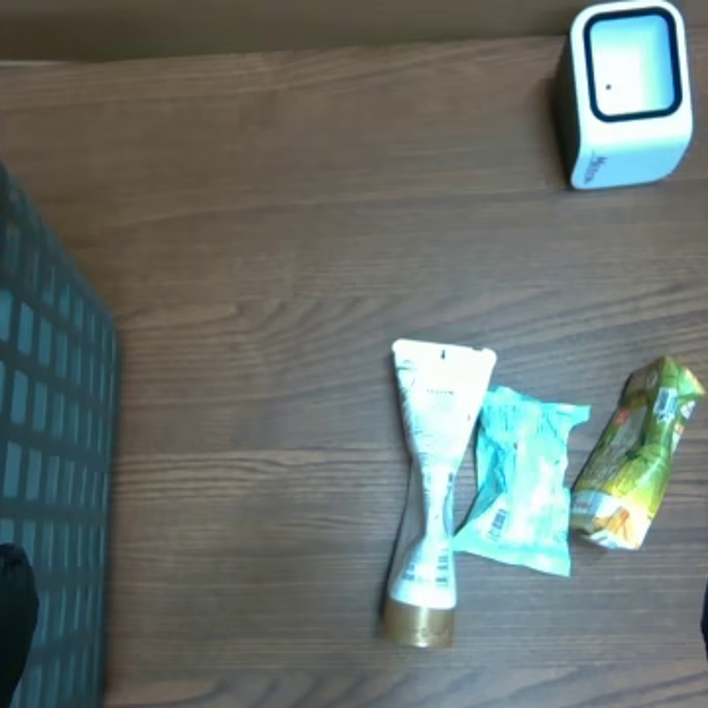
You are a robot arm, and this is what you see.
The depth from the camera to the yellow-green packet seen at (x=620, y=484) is 42 cm.
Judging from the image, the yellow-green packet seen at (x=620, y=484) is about 13 cm long.
